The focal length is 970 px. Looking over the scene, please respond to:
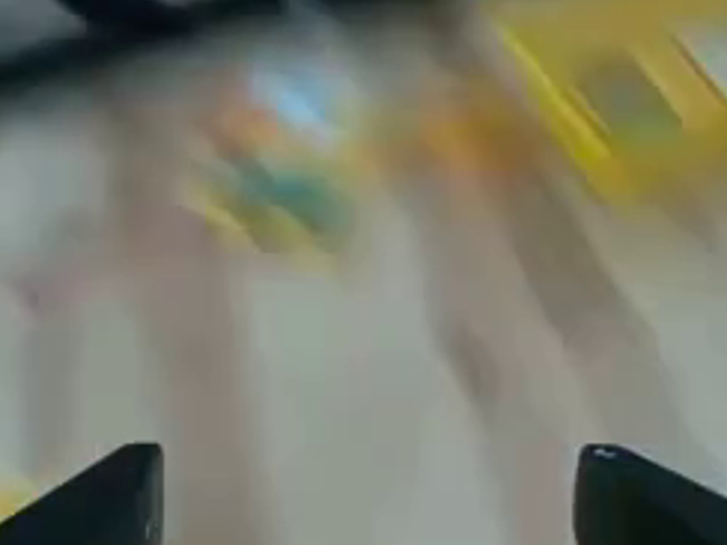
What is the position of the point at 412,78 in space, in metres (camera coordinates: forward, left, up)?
(0.547, -0.026, 0.107)

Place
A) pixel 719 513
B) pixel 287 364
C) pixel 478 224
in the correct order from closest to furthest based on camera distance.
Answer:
pixel 719 513, pixel 287 364, pixel 478 224

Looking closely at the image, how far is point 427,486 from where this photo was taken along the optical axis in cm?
37.8

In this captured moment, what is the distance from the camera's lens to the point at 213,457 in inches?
15.87

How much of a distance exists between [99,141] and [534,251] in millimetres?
266

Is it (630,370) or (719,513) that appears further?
(630,370)

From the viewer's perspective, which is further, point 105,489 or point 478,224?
point 478,224

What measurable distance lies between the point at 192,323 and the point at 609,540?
372 millimetres

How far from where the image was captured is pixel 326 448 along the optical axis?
0.397m

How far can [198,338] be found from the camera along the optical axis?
448 mm

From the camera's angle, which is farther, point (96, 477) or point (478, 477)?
point (478, 477)

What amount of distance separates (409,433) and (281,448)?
0.053 m

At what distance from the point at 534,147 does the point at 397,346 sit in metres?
0.136

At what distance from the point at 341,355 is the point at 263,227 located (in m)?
0.093

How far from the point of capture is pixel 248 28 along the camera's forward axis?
2.000 feet

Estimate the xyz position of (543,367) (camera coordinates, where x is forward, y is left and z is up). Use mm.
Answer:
(407, -74, -40)

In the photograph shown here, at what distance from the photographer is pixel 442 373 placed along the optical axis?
413 mm

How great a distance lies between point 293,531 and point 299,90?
275mm

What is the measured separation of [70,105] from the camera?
0.591 m

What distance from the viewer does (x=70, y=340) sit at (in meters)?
0.460

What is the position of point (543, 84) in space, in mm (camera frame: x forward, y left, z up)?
(463, -83, 87)

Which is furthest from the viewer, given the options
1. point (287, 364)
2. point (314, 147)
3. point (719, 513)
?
point (314, 147)

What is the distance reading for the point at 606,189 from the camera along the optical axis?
46.4 centimetres
